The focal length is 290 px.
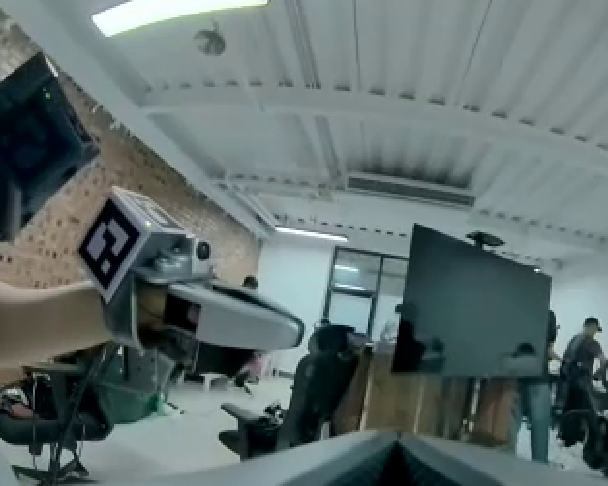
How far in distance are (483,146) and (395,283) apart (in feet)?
8.516

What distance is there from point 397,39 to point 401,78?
13.63 inches

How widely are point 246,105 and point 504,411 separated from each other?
3.126 metres

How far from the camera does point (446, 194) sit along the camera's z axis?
9.372 ft

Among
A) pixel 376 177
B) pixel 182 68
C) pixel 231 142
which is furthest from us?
pixel 231 142

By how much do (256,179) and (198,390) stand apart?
2.893 m

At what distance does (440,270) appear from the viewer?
1.303 meters

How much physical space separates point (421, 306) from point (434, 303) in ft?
0.275

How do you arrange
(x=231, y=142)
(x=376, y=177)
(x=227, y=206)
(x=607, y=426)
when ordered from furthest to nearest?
(x=227, y=206) → (x=231, y=142) → (x=376, y=177) → (x=607, y=426)

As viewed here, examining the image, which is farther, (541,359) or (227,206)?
(227,206)

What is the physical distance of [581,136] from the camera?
1.676 m

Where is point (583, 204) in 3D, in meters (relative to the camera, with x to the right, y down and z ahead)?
(3.238, -0.589, 2.442)

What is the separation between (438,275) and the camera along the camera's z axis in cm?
129.8

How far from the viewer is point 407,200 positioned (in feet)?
9.839

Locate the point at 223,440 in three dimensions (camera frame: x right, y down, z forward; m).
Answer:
(-0.508, 1.065, 1.461)

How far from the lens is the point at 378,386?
181.0cm

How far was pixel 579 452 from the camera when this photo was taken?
1.732 metres

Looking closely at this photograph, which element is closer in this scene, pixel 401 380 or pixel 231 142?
pixel 401 380

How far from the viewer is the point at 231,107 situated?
8.600 ft

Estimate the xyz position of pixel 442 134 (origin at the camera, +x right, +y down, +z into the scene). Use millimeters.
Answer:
(1201, -1032, 2406)

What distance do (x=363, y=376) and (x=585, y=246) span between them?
4.005 metres

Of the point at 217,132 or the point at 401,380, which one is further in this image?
the point at 217,132

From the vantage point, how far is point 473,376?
4.145 ft
